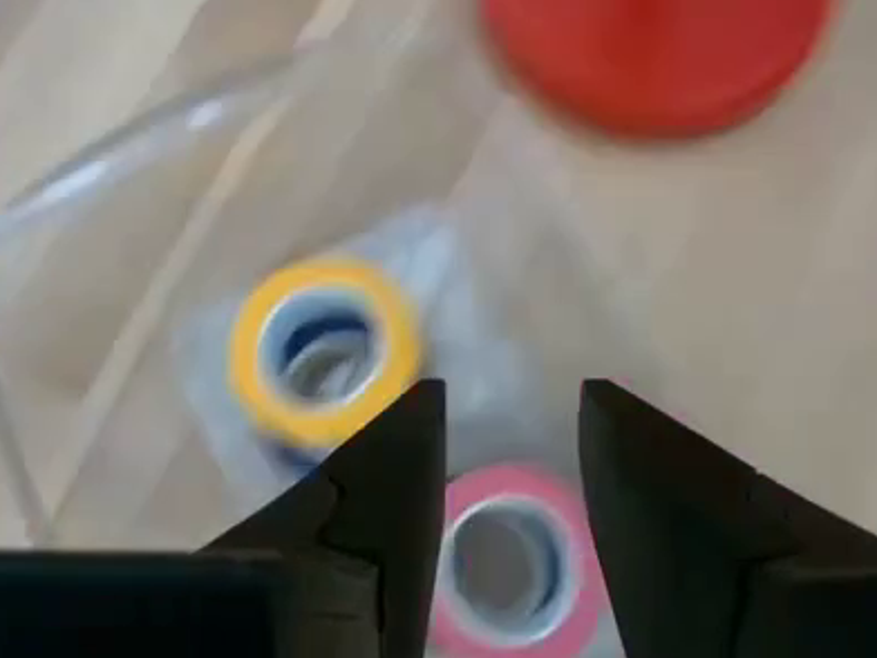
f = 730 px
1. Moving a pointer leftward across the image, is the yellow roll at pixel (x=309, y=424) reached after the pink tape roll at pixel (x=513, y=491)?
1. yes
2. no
1
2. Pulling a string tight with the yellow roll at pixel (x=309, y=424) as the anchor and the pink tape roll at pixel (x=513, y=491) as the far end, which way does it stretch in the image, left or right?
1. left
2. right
2
